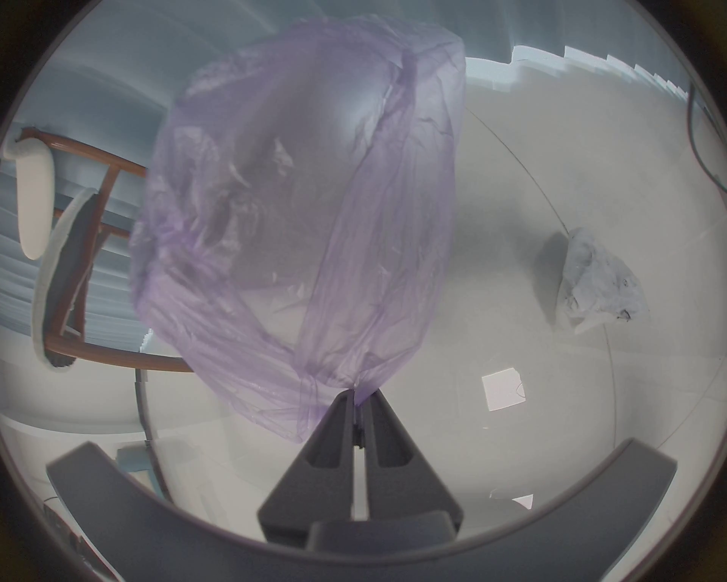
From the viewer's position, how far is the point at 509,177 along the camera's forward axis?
205 mm

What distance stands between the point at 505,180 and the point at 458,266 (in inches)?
5.66

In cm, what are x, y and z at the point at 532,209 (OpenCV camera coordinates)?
(21.0, -10.2, 18.6)

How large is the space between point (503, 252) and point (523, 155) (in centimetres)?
16.8

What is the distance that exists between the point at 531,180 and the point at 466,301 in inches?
7.68

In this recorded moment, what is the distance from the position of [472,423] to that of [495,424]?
27mm

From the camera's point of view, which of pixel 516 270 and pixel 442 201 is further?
pixel 442 201

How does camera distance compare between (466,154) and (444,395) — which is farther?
(466,154)

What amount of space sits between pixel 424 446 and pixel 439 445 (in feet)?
0.058

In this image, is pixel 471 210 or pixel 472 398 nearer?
pixel 472 398

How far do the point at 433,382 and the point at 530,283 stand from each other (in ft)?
0.508

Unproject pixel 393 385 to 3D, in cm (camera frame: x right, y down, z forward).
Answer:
(3.7, 11.1, 22.0)

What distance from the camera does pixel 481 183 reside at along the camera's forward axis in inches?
8.68

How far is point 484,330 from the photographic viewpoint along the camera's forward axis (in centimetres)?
19.0

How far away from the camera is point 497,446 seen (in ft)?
0.510

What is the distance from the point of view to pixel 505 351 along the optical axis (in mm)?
176

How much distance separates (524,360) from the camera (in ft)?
0.543

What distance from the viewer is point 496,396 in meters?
0.170

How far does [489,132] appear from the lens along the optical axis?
0.743 feet

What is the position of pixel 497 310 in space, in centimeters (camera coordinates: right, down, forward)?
(14.6, 2.0, 18.8)

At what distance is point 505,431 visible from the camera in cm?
15.6
